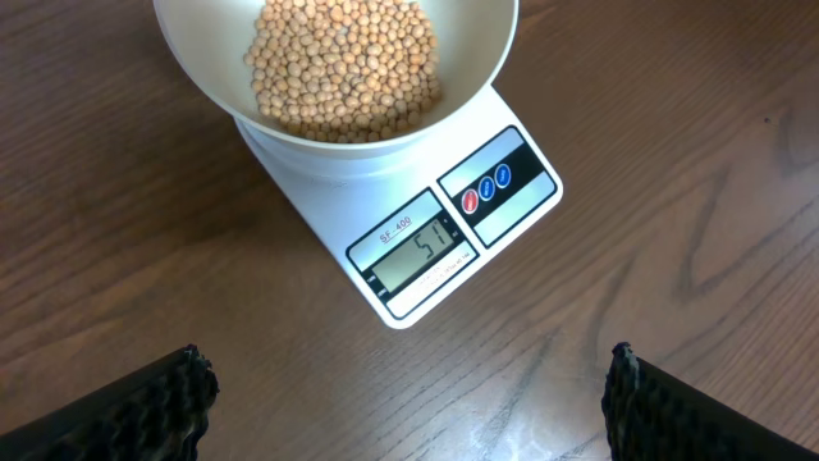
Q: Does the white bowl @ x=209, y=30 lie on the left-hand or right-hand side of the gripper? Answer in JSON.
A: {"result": "left"}
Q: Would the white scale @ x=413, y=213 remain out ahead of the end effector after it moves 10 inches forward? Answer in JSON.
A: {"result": false}
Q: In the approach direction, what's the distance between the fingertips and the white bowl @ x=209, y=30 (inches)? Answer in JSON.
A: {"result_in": 6.5}
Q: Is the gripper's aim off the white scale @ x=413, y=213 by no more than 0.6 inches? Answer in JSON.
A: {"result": false}
